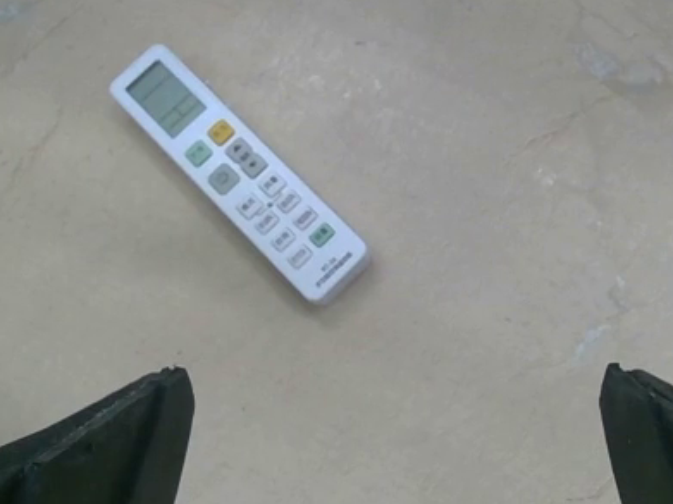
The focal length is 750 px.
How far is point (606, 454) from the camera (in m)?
0.317
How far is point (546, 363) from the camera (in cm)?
32.8
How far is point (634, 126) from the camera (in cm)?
35.0
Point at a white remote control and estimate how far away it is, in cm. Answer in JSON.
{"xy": [293, 227], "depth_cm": 33.1}
